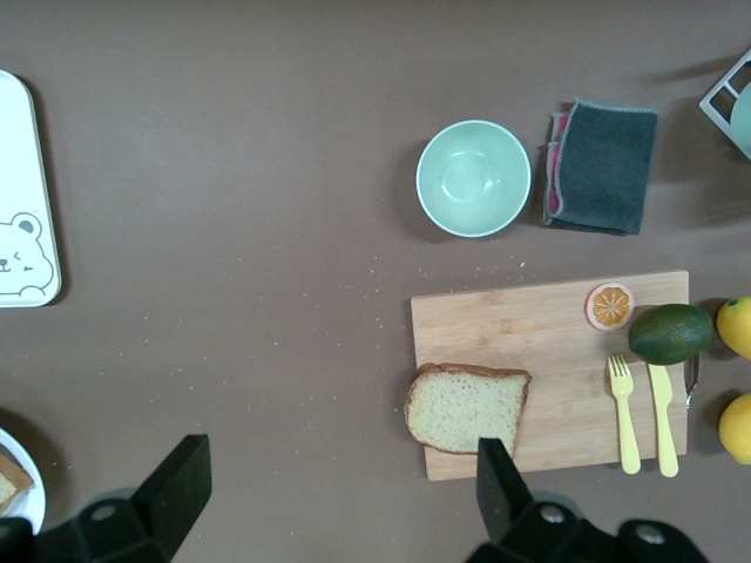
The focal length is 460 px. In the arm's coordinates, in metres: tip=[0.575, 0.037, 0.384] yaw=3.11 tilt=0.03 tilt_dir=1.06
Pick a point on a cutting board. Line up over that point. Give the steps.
Cutting board: at (533, 329)
Spot straight below the gripper: (370, 288)
Offset right in the image: about 0.194 m
Offset up in the image: about -0.050 m
Image right, in the arm's axes = (cos(yaw), sin(yaw)) = (cos(3.11), sin(3.11)) = (-1.000, 0.032)
Image up, in the arm's axes = (-sin(yaw), cos(yaw)) = (-0.032, -1.000)
Move = offset right * image right + offset up * image up = 0.194 * (-1.000, 0.032) + (-0.050) * (-0.032, -1.000) = (-0.192, 0.056) m
Goal = tip + move = (0.575, 0.037) + (-0.192, 0.056) = (0.383, 0.093) m
Length of the move = sqrt((-0.192)^2 + 0.056^2) = 0.200 m
Already lined up (within 0.02 m)? 0.200 >= 0.02, so no
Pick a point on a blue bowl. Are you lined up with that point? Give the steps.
Blue bowl: at (473, 169)
Spot straight below the gripper: (370, 288)
Offset right in the image: about 0.119 m
Offset up in the image: about 0.137 m
Image right, in the arm's axes = (cos(yaw), sin(yaw)) = (cos(3.11), sin(3.11)) = (-1.000, 0.032)
Image up, in the arm's axes = (-sin(yaw), cos(yaw)) = (-0.032, -1.000)
Move = offset right * image right + offset up * image up = 0.119 * (-1.000, 0.032) + 0.137 * (-0.032, -1.000) = (-0.123, -0.133) m
Goal = tip + move = (0.575, 0.037) + (-0.123, -0.133) = (0.452, -0.096) m
Length of the move = sqrt((-0.123)^2 + (-0.133)^2) = 0.181 m
Lined up (within 0.02 m)? 0.181 >= 0.02, so no
